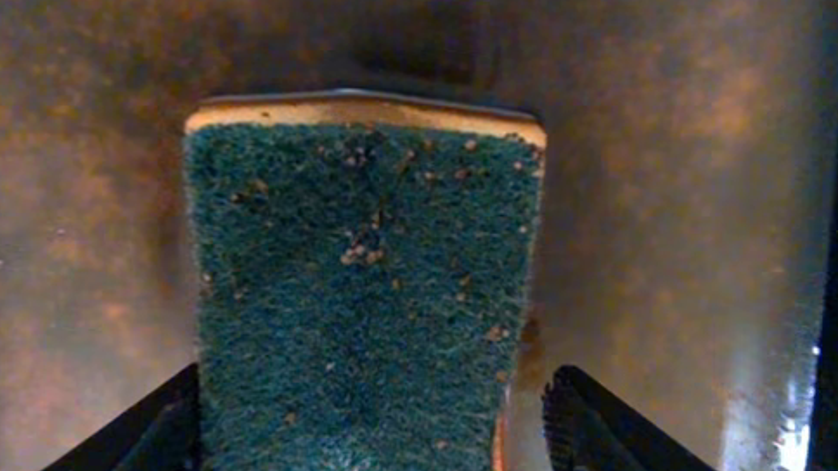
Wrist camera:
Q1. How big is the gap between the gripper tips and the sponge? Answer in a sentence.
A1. The sponge lies roughly 30 mm from the fingertips.

